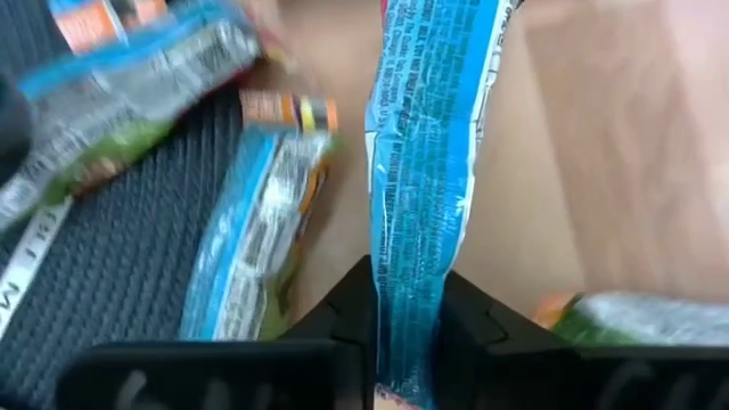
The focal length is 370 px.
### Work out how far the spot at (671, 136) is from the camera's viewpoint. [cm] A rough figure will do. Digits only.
12

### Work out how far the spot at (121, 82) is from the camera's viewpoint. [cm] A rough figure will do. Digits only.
10

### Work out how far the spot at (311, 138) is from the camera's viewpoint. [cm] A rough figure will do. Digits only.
10

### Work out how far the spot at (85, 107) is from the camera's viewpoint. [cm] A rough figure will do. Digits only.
10

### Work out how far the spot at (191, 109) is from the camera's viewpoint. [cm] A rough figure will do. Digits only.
12

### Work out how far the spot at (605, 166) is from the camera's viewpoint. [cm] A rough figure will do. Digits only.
12

